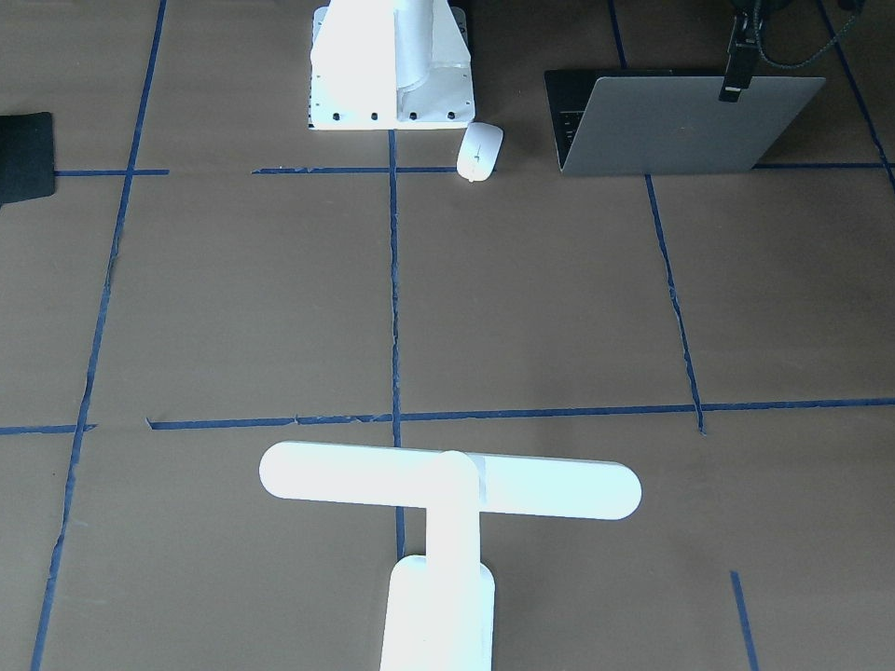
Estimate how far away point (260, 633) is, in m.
0.73
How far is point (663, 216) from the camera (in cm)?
98.4
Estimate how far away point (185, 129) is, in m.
1.01
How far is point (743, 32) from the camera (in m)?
0.70
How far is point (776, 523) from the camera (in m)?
0.80
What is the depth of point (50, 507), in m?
0.78
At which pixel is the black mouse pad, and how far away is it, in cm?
(5, 158), 97.6 cm
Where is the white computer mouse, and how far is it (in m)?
(479, 148), 0.992 m
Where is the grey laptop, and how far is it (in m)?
(612, 121), 0.875 m
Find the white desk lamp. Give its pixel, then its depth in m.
(441, 606), 0.423 m
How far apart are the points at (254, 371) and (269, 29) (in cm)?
64.0
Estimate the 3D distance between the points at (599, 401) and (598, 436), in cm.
4.7
